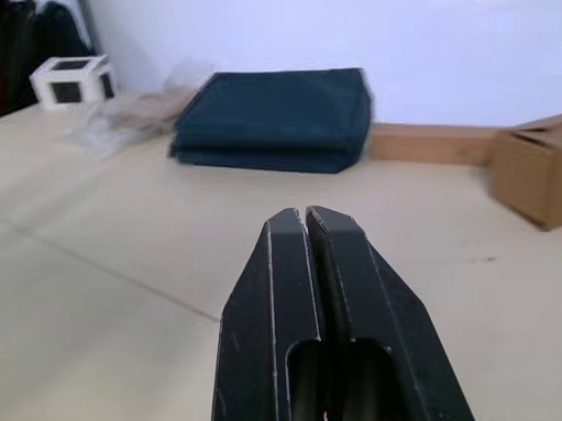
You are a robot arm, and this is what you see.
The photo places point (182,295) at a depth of 341 millimetres.
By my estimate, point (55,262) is 388 millimetres from the camera.
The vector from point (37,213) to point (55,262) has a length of 112 millimetres.
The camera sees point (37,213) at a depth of 469 millimetres.
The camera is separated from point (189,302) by 333 millimetres.
